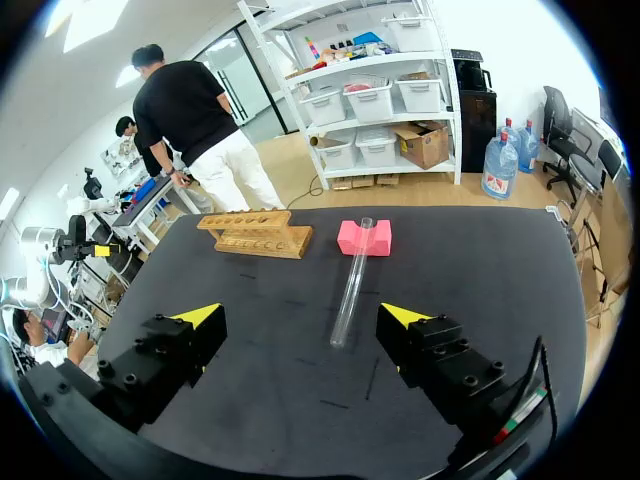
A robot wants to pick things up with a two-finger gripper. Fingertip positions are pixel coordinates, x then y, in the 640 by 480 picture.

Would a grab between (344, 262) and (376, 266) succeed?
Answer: Yes

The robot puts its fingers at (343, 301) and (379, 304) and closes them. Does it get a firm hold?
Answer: No

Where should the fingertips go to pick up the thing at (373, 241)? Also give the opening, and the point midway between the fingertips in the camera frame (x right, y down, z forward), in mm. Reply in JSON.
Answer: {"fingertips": [[337, 250], [391, 258]], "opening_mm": 90, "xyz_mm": [88, 34, 320]}

